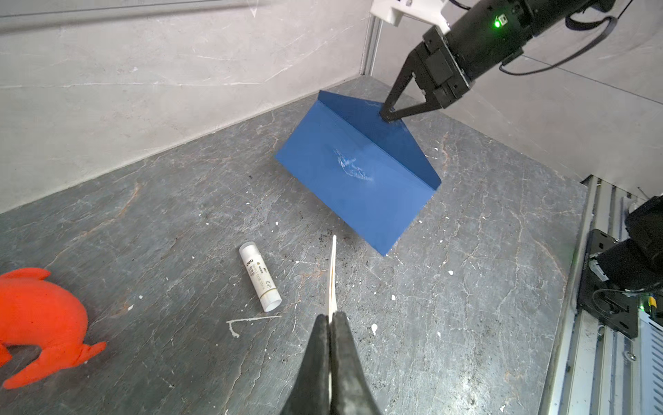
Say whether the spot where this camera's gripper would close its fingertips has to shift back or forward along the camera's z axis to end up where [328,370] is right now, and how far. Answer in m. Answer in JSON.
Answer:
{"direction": "back", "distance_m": 0.023}

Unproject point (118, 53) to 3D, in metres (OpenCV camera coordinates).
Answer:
(-0.355, -0.223, 0.385)

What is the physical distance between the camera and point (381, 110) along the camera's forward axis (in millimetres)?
310

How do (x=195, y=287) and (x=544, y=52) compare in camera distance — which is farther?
(x=544, y=52)

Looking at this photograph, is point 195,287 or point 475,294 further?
point 475,294

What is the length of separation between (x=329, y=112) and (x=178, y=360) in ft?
1.18

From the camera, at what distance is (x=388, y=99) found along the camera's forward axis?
0.29 m

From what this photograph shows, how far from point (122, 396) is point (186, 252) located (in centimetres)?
16.1

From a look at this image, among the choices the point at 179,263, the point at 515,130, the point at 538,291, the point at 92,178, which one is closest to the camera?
the point at 179,263

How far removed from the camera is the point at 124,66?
0.40 m

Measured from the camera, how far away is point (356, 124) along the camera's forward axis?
0.34 m

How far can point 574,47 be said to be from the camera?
0.52m

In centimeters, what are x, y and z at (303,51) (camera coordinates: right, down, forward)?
(-7.7, -37.9, 64.9)

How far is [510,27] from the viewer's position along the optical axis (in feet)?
0.66

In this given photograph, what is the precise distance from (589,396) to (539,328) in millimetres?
75

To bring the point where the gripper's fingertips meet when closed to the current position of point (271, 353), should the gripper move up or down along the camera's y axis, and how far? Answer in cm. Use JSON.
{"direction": "down", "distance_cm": 13.0}

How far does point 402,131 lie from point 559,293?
0.36m

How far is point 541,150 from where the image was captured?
644 mm

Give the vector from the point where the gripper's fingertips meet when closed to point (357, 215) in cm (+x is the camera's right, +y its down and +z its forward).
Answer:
(3.8, -2.6, 24.0)

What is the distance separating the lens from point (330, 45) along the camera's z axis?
709 mm

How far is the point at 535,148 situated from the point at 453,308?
1.879 ft

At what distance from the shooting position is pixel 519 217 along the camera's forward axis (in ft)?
1.56

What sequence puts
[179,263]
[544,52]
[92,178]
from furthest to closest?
[544,52] > [92,178] > [179,263]

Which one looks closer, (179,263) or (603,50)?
(179,263)

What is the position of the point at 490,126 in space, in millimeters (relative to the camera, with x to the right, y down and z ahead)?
(486, -198, 706)

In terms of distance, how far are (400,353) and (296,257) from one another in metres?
0.19

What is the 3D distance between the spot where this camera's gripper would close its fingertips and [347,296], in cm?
26.1
